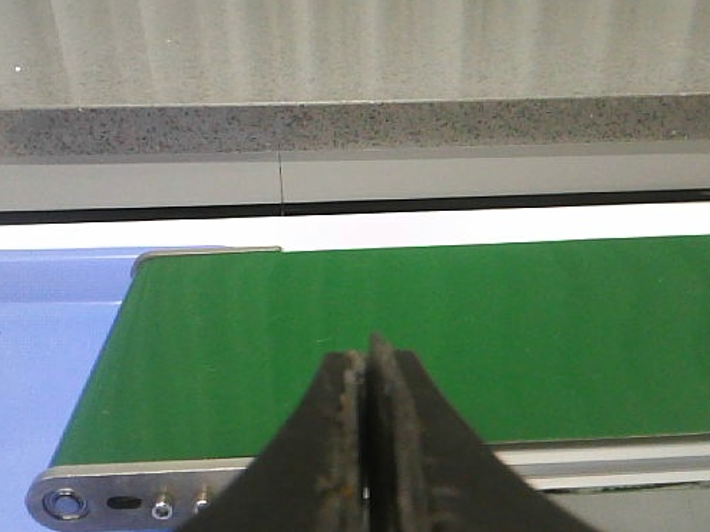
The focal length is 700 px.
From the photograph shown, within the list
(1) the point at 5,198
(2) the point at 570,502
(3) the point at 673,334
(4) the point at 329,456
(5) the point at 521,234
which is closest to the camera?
(4) the point at 329,456

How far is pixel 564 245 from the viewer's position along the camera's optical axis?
0.389 m

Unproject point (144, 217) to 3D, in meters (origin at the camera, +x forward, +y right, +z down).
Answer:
(0.595, -0.178, -0.041)

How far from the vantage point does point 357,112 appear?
0.541 meters

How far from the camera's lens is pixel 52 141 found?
0.545 metres

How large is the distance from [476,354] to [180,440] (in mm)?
128

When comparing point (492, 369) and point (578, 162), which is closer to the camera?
point (492, 369)

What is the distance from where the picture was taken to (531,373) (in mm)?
296

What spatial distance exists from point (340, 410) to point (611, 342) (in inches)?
9.83

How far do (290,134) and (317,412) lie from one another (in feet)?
1.559

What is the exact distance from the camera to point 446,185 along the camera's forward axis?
590 mm

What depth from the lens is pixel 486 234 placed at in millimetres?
542

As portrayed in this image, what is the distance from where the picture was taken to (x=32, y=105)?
21.08 inches

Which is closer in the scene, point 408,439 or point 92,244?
point 408,439

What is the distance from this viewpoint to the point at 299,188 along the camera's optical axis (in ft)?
1.919

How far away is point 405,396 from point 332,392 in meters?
0.011

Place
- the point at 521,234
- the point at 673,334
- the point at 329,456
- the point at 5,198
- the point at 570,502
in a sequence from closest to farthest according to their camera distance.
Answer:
the point at 329,456, the point at 570,502, the point at 673,334, the point at 521,234, the point at 5,198

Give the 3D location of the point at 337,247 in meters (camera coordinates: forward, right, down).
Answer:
(0.533, -0.013, -0.014)

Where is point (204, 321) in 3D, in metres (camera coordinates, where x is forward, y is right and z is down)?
(0.337, -0.071, 0.026)

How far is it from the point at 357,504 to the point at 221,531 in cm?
1.9

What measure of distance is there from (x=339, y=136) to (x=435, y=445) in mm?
486

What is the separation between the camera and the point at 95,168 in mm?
568

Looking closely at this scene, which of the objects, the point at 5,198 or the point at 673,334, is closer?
the point at 673,334
